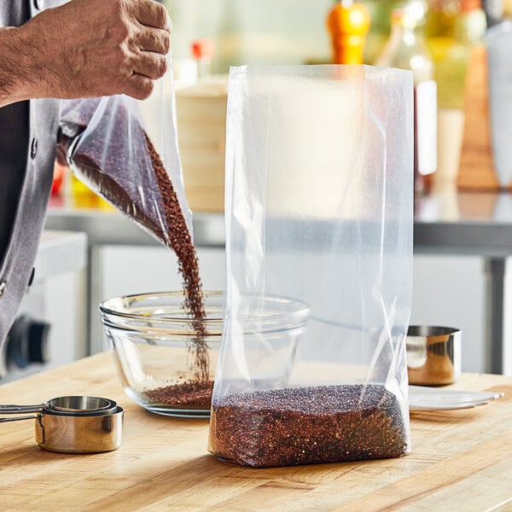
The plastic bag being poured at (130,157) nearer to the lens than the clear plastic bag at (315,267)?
No
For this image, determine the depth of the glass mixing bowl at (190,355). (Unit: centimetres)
About 149.0 centimetres from the camera.
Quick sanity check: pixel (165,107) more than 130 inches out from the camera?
No
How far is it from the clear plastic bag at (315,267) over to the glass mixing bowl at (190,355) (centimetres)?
Straight line: 19.8 centimetres.
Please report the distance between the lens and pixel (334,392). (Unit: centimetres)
135.6 centimetres.
